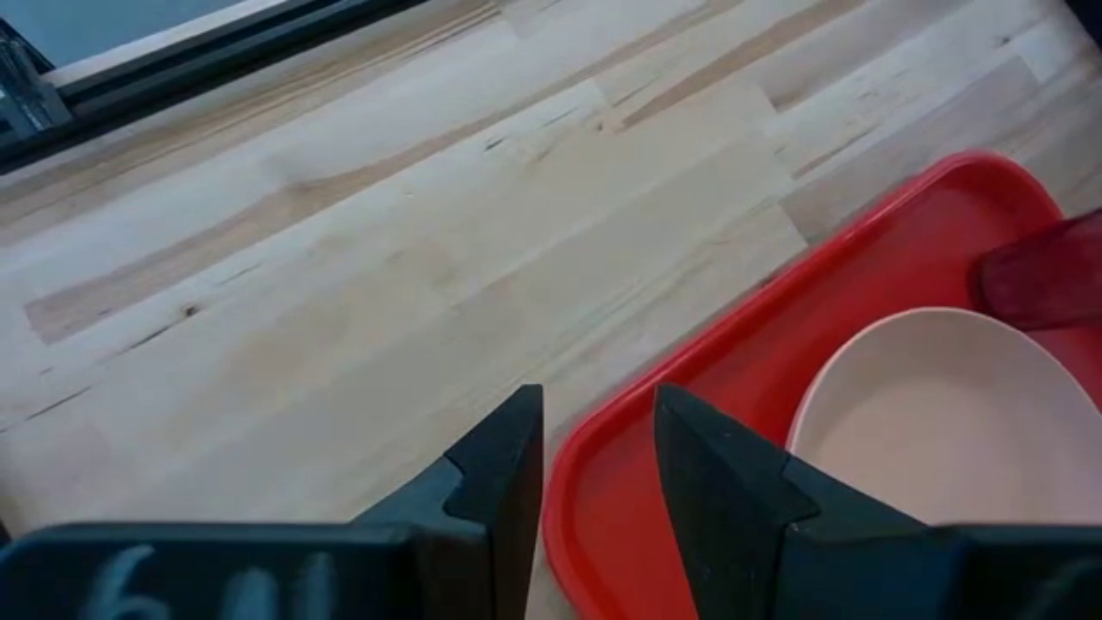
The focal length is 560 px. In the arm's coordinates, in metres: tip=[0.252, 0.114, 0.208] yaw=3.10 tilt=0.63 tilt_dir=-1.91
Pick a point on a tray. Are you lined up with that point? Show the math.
Tray: at (889, 267)
Where the gripper would land if lowered vertically: (494, 442)
Gap right in the picture: about 0.281 m
Gap up in the picture: about 0.123 m
Picture right, in the arm's axes = (cos(yaw), sin(yaw)) = (cos(3.10), sin(3.10)) = (-0.999, 0.042)
Picture up, in the arm's axes = (-sin(yaw), cos(yaw)) = (-0.042, -0.999)
Move = gap right * picture right + gap up * picture up = 0.281 * (-0.999, 0.042) + 0.123 * (-0.042, -0.999) = (-0.286, -0.111) m
Target = tip + move = (0.252, 0.114) + (-0.286, -0.111) = (-0.034, 0.003) m
Length of the move = sqrt((-0.286)^2 + (-0.111)^2) = 0.307 m
Lined up (within 0.02 m)? 0.307 >= 0.02, so no
